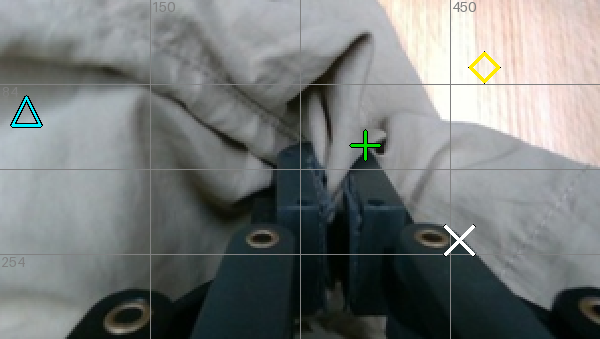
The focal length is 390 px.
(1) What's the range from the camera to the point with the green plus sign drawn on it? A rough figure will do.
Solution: ~11 cm.
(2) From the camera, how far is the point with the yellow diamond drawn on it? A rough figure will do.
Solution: ~13 cm.
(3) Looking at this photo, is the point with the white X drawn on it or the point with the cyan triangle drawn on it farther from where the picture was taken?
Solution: The point with the cyan triangle drawn on it.
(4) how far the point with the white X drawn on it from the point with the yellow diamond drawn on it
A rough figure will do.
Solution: ~8 cm.
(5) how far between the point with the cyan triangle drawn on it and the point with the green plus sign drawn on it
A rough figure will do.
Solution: ~10 cm.
